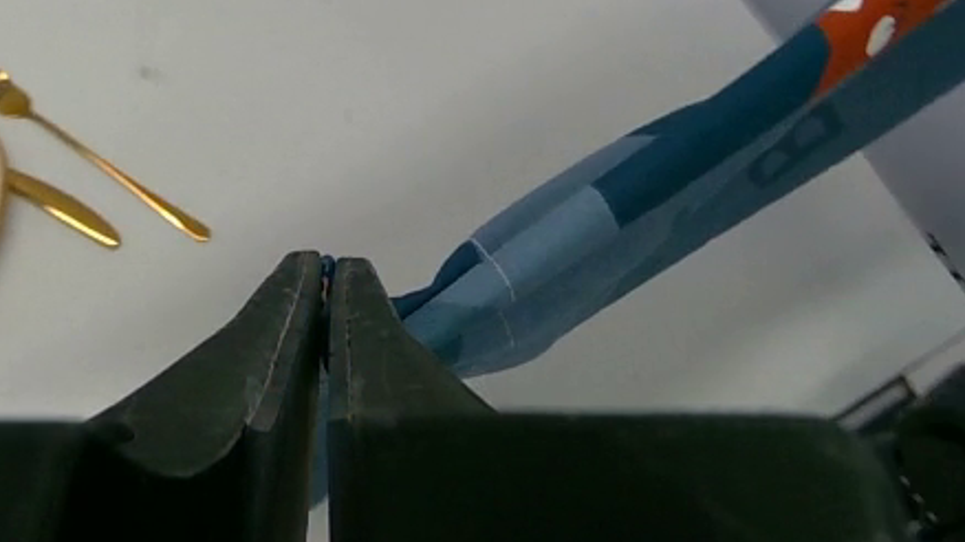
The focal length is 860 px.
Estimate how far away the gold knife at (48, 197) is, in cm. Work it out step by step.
Physical span ~ 8.5 cm
Edge pixels: (8, 174), (120, 240)
Apparent span = sqrt((120 - 8)**2 + (240 - 174)**2) = 130 px
Distance from the camera = focal length * physical span / apparent span = 860 * 8.5 / 130 = 56.2 cm
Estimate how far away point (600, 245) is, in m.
0.162
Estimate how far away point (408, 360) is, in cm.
9.5
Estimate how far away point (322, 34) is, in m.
0.698
